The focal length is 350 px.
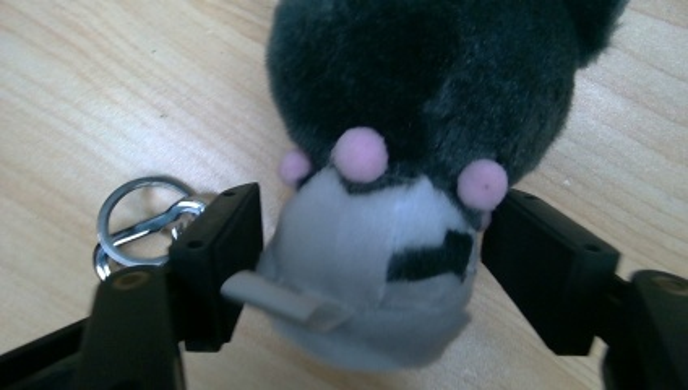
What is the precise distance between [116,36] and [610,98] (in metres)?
0.159

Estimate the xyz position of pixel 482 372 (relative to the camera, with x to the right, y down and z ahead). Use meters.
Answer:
(0.050, 0.063, 0.125)

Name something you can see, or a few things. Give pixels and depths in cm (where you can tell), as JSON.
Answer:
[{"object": "wooden table", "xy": [98, 90], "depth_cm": 11.7}, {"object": "clip", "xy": [138, 223], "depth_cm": 12.0}, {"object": "dark grey plush toy", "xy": [422, 73]}]

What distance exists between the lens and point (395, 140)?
0.073 m

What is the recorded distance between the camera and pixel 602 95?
0.358 feet

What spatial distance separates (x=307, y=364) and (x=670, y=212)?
13.2cm

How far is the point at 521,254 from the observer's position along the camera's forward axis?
8.0 centimetres

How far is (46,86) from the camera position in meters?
0.118

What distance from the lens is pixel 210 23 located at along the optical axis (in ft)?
0.368

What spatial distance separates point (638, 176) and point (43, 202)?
0.201 meters

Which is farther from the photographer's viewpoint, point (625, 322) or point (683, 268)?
point (683, 268)

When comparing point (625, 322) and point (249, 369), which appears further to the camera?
point (249, 369)

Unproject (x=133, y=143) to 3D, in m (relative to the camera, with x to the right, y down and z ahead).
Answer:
(-0.071, -0.017, 0.119)

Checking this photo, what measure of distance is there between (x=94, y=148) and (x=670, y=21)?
18.7 cm

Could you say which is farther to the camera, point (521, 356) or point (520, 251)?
point (521, 356)

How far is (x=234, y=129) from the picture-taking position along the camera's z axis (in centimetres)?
11.7

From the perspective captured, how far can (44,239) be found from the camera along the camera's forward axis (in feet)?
0.413

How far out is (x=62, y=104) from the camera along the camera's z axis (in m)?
0.119
